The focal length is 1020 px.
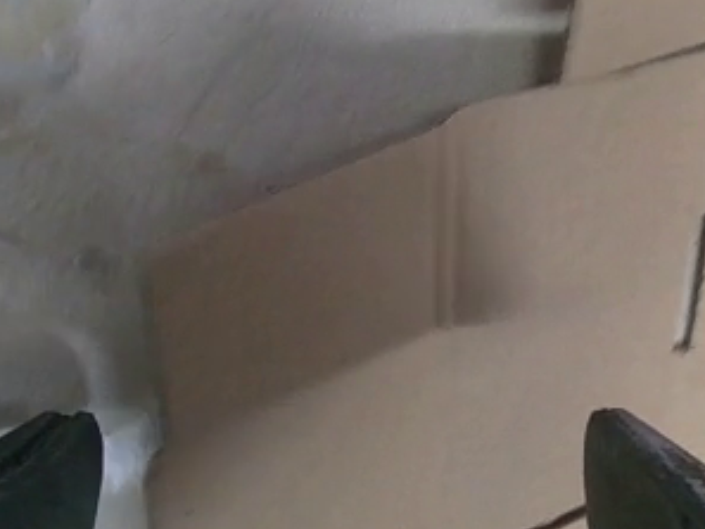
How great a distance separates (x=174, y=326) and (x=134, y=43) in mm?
43

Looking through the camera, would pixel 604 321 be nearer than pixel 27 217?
No

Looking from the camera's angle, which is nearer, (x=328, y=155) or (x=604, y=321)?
(x=328, y=155)

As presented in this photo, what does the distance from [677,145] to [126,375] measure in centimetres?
9.8

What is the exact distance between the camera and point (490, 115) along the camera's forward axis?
6.16 inches

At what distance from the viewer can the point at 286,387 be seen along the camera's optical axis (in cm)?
16.6

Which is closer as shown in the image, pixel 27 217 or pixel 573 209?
pixel 27 217

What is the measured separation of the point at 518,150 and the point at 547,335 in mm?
37

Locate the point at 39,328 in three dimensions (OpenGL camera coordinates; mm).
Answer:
(-45, -9, -150)

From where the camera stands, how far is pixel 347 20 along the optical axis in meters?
0.145

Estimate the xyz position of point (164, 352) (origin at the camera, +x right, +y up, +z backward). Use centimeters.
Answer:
(-2.8, -1.3, -15.6)

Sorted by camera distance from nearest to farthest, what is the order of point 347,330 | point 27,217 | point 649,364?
point 27,217 < point 347,330 < point 649,364

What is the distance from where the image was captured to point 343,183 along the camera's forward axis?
0.505 feet

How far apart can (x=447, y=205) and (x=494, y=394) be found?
4.1cm

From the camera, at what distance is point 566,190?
0.166 meters

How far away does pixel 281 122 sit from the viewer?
14.8cm

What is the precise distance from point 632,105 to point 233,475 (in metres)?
0.089

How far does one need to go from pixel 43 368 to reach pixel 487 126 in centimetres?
7.6

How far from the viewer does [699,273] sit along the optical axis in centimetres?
18.5

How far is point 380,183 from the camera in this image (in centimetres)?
15.6

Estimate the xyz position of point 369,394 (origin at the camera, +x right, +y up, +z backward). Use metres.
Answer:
(0.003, -0.022, -0.172)

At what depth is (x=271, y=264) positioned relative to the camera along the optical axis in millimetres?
155

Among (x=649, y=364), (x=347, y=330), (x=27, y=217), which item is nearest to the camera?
(x=27, y=217)
